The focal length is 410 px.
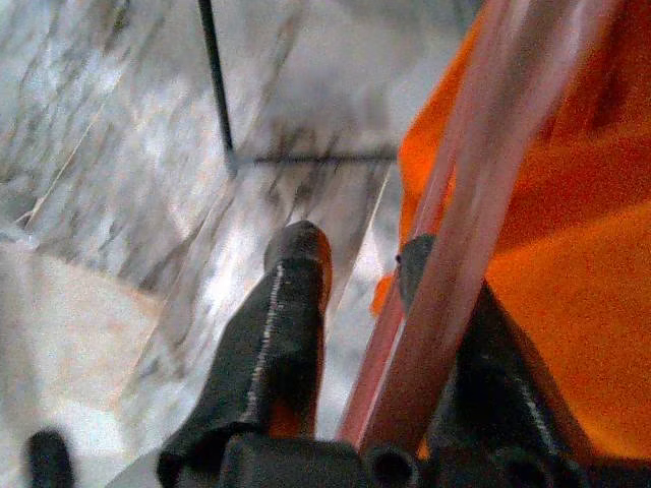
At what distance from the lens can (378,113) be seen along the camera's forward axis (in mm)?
848

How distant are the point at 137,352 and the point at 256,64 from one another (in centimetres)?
60.5

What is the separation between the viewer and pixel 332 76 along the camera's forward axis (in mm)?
860

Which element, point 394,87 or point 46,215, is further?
point 394,87

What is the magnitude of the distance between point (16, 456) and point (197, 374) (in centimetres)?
30.1

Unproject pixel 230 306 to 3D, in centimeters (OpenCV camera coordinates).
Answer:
(-17.5, 11.9, 73.4)

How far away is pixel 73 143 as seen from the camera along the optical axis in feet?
2.586

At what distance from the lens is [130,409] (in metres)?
0.684

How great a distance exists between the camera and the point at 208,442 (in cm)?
6.5

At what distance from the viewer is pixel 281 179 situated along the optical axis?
79.7 centimetres

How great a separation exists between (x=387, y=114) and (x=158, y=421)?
713mm

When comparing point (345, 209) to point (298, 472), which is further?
point (345, 209)

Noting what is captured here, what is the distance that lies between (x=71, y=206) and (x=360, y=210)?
539mm

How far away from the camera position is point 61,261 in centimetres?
73.0

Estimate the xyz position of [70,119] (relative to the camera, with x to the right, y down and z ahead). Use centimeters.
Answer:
(-50.6, -23.6, 80.0)

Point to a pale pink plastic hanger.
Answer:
[478,183]

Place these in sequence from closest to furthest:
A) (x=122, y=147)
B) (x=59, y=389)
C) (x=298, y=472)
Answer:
1. (x=298, y=472)
2. (x=59, y=389)
3. (x=122, y=147)

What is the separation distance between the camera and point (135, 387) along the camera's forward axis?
0.691 metres
